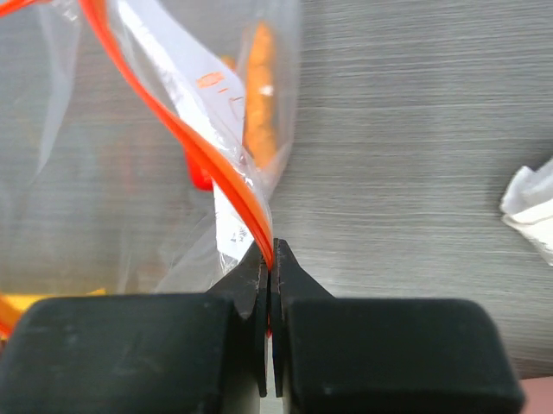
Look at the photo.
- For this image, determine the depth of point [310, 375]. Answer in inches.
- Point [310, 375] sits about 1.2 inches away.
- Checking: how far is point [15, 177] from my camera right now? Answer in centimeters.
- Estimated at 38.4 centimeters.
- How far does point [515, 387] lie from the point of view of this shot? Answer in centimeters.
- Roughly 3.0 centimeters from the viewpoint.
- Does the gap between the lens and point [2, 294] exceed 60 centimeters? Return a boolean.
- false
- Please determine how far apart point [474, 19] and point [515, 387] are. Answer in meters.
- Straight line: 0.346 meters.
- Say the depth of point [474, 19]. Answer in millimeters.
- Roughly 288 millimeters.
